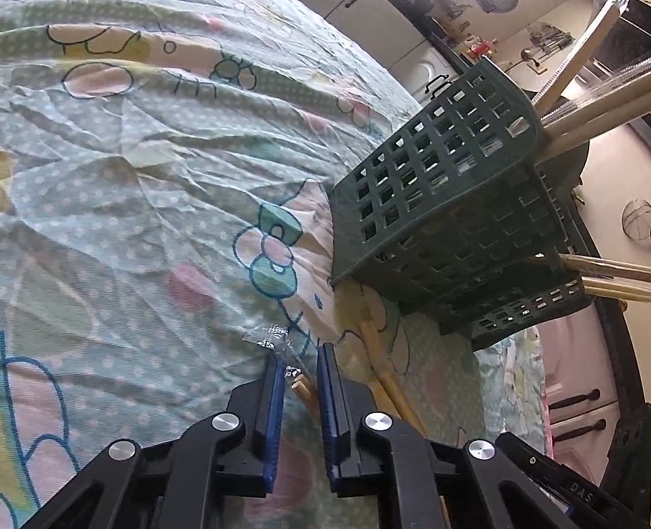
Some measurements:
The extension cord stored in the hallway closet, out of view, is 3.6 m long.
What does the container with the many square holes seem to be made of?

Dark green plastic

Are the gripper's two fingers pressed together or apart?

The two fingers are apart, with a gap between them.

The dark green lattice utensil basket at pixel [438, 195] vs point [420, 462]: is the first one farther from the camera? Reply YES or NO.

YES

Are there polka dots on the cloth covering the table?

Yes, the cloth has small pale dots on it.

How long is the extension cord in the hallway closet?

The extension cord is 3.6 m long.

